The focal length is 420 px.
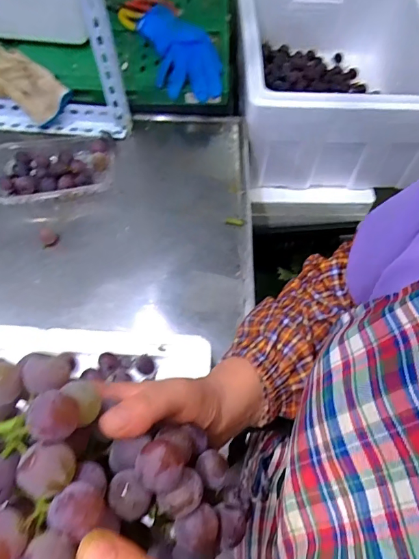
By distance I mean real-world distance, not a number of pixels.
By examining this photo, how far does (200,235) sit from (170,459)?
435mm

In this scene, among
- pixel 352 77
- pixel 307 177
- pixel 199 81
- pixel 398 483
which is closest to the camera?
pixel 398 483

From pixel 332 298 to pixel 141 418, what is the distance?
8.28 inches

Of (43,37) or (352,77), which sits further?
(352,77)

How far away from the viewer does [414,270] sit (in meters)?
0.239

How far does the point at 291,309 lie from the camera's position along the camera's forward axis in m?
0.377

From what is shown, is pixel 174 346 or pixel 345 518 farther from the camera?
pixel 174 346

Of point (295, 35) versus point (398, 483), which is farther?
point (295, 35)

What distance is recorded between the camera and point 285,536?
24.6cm

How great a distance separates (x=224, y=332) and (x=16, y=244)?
0.327m

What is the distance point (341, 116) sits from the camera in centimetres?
69.2

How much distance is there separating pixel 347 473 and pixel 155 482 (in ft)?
0.343

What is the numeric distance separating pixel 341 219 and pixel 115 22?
558 mm

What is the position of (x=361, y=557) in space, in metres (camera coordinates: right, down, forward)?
(0.078, 0.142, 0.210)

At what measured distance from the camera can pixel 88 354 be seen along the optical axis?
510mm

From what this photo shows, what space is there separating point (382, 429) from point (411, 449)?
0.016m

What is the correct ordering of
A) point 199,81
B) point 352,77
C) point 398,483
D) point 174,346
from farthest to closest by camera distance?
point 352,77 > point 199,81 > point 174,346 > point 398,483

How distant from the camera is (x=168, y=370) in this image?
1.651ft

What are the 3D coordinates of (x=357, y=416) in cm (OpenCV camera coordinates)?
(8.0, 7.5, 22.7)

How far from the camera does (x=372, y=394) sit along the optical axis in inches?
8.79

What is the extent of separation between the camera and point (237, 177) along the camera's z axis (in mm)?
672

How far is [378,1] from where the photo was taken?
0.826 meters

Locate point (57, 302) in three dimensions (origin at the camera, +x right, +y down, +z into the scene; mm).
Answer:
(-208, 32, 583)
